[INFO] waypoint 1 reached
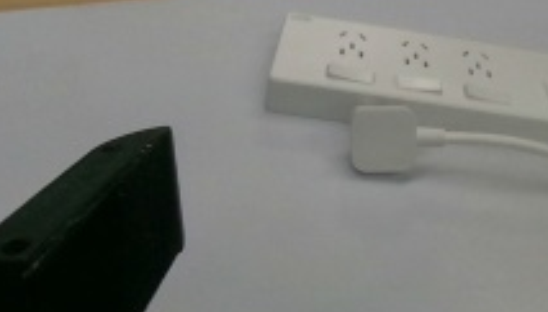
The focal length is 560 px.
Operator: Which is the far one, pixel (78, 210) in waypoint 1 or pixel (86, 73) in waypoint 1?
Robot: Pixel (86, 73) in waypoint 1
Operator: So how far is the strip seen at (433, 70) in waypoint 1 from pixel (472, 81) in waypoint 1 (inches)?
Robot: 1.0 inches
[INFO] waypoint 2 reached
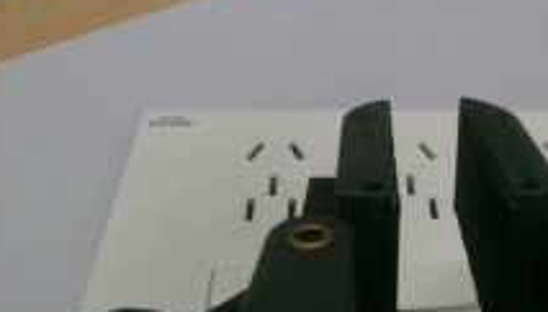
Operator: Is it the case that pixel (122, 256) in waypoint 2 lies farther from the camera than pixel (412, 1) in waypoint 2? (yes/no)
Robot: No
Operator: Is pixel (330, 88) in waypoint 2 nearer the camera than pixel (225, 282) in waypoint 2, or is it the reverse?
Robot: Pixel (225, 282) in waypoint 2
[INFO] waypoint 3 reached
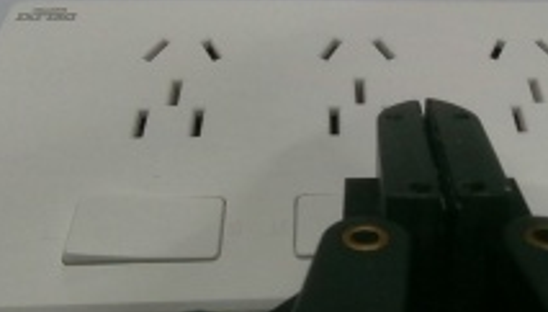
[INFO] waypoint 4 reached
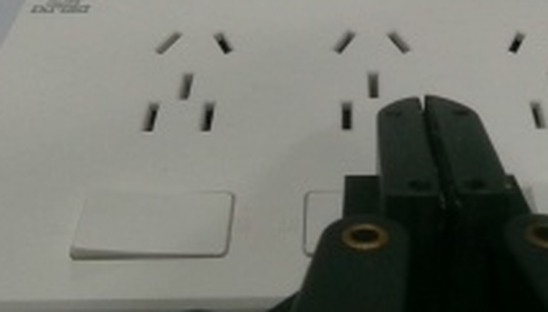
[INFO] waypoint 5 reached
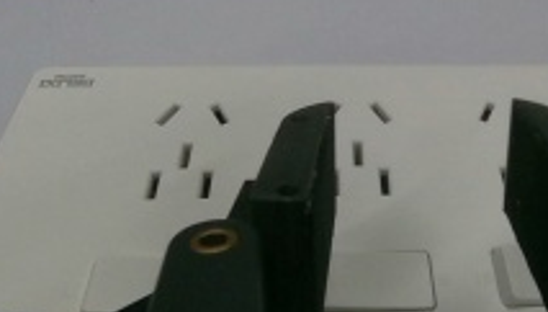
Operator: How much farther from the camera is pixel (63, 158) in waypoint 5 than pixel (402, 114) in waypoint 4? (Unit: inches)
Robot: 2.2 inches
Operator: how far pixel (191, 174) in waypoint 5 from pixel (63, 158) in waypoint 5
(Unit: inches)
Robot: 1.3 inches
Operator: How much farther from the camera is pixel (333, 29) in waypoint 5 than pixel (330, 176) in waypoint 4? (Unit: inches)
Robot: 3.7 inches
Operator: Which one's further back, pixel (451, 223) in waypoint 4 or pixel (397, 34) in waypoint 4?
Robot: Pixel (397, 34) in waypoint 4
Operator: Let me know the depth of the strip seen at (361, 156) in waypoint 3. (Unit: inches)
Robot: 4.8 inches
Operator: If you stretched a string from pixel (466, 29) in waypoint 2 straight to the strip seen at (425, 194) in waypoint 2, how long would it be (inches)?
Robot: 4.9 inches
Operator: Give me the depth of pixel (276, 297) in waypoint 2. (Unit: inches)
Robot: 2.5 inches
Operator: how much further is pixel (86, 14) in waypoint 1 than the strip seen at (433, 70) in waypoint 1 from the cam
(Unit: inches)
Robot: 2.6 inches
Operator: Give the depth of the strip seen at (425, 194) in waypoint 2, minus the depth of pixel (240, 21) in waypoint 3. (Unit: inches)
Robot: 0.9 inches
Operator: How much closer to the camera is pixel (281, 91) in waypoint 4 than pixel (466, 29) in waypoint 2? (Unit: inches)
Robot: 5.1 inches
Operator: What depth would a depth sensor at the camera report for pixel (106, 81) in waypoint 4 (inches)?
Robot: 5.4 inches
